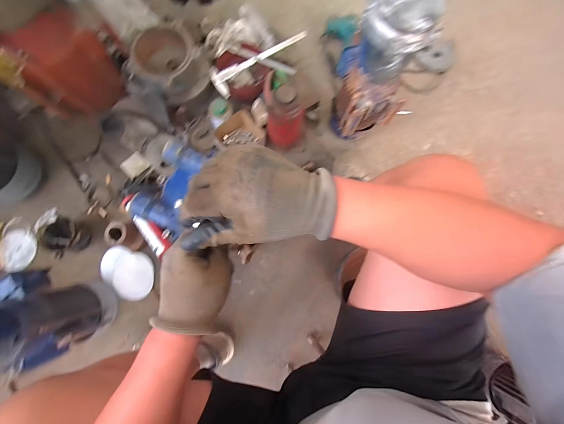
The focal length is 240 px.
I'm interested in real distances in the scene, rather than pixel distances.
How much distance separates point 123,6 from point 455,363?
4.047 feet

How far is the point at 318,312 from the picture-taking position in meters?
0.821

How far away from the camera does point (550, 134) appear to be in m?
1.012

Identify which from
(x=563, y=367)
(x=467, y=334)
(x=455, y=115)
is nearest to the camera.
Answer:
(x=563, y=367)

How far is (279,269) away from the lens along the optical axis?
2.786 feet

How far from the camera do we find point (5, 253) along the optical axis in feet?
2.700

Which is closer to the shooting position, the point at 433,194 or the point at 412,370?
the point at 433,194

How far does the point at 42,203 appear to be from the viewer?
0.875m

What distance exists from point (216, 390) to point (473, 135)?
1.273 metres

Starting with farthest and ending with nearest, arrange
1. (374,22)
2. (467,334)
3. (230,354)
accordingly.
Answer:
(230,354) > (374,22) > (467,334)

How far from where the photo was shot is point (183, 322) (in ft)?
0.845

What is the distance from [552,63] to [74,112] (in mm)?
2028

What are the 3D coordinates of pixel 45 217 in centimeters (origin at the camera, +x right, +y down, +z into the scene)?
(-81.4, 2.0, 81.7)

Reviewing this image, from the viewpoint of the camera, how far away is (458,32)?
4.008 ft

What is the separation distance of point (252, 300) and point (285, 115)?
2.032ft

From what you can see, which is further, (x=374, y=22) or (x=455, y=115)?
(x=455, y=115)

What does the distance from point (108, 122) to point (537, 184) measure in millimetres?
1713

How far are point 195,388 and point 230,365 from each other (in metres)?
0.417

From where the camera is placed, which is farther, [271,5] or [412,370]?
[271,5]

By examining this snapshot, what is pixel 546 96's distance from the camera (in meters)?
1.031

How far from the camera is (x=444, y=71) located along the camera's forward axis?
3.403 feet

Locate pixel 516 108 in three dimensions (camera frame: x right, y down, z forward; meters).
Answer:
(1.044, -0.458, 1.053)

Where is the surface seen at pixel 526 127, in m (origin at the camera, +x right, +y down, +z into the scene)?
(1.071, -0.371, 1.039)
